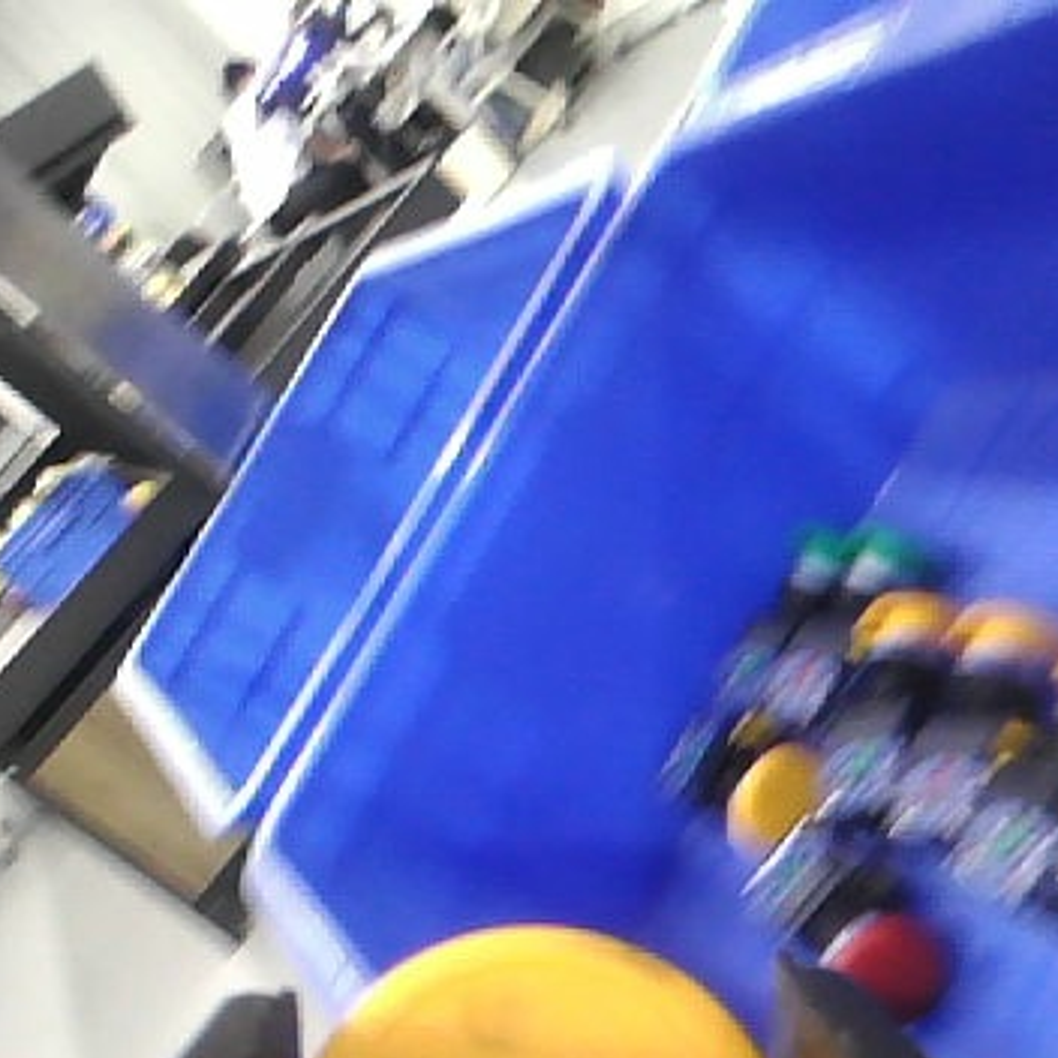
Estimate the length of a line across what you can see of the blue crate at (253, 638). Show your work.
True span: about 32.4 cm
Edges: (174, 773), (506, 208)
Span in pixels = sqrt((506 - 174)^2 + (773 - 208)^2) = 655 px
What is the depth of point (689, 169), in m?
0.547
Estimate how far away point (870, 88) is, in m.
0.440
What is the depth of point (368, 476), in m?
0.959
